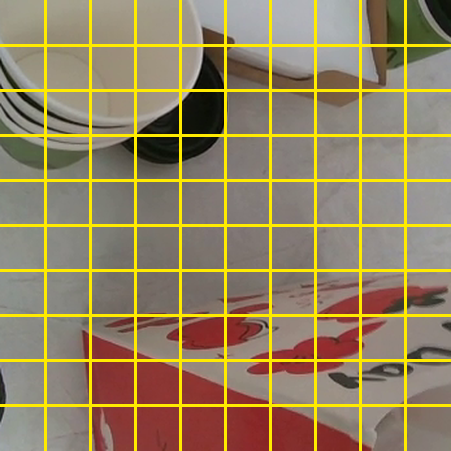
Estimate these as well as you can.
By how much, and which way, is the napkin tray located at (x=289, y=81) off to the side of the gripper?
right 3.4 centimetres
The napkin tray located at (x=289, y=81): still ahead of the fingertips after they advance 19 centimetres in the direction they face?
yes
